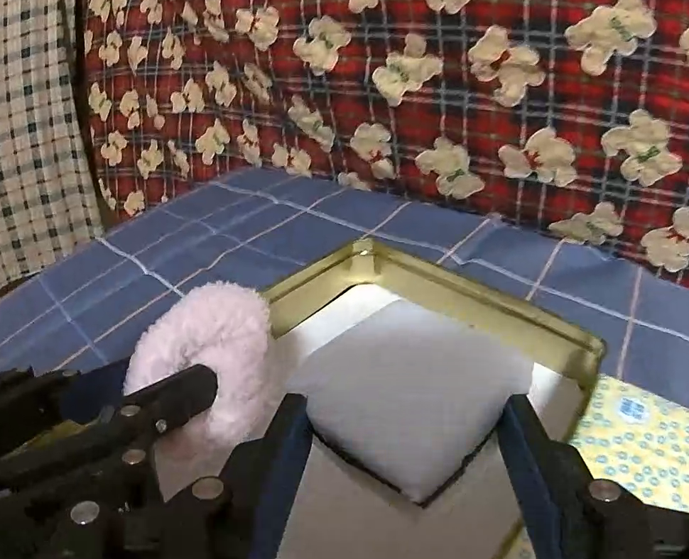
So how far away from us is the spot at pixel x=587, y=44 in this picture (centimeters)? The spot at pixel x=587, y=44 sits about 28.8 cm away.
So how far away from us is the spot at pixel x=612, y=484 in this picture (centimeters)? The spot at pixel x=612, y=484 sits about 6.8 cm away.
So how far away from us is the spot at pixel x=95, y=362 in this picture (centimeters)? The spot at pixel x=95, y=362 sits about 29.7 cm away.
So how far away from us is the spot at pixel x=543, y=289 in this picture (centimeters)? The spot at pixel x=543, y=289 sits about 35.1 cm away.
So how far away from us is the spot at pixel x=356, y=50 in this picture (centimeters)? The spot at pixel x=356, y=50 sits about 42.5 cm away.
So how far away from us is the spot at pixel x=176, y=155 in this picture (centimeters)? The spot at pixel x=176, y=155 sits about 74.5 cm away.
